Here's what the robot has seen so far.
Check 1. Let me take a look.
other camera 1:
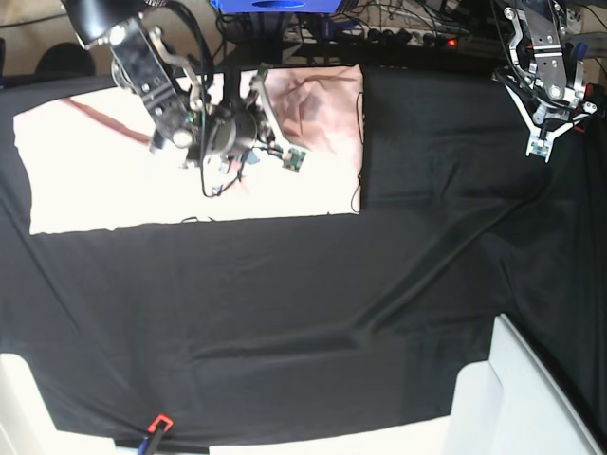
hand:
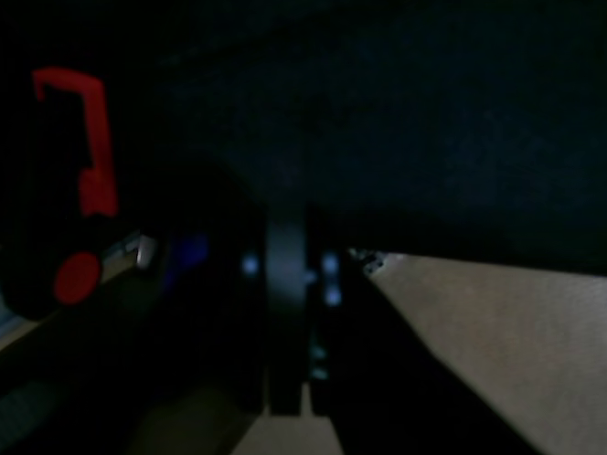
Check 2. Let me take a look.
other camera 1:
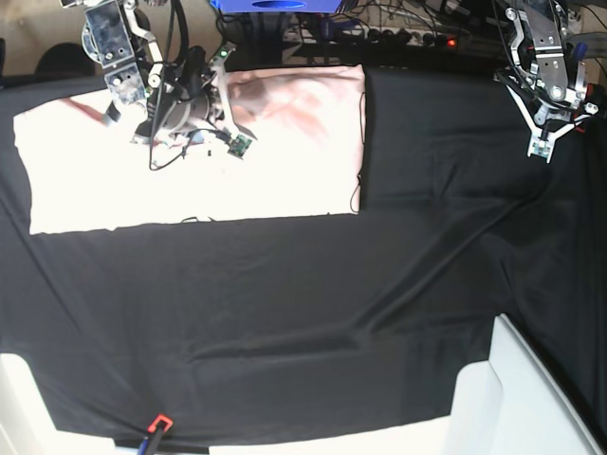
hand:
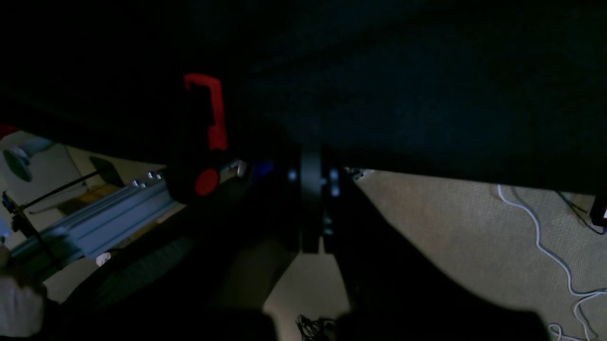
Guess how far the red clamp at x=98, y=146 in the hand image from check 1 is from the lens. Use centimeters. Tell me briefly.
Estimated at 18.7cm.

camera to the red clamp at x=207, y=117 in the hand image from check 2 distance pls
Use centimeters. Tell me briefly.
The depth is 18.8cm.

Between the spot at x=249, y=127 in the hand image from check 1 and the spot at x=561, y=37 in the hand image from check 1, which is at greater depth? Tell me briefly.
The spot at x=249, y=127 in the hand image from check 1 is further away.

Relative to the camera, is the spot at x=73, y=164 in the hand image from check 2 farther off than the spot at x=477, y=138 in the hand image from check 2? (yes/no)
yes

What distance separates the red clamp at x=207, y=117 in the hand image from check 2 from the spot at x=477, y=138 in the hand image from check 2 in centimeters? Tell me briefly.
Roughly 16.8cm in a straight line.

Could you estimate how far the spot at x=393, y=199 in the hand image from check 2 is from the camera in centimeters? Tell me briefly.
Close to 102.7cm.

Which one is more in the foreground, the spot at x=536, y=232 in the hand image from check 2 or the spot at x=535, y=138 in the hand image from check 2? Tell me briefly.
Looks like the spot at x=535, y=138 in the hand image from check 2.

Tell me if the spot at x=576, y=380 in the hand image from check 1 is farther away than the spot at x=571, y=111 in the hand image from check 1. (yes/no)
yes

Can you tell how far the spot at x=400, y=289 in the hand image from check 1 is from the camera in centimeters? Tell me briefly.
It's roughly 106.7cm from the lens.

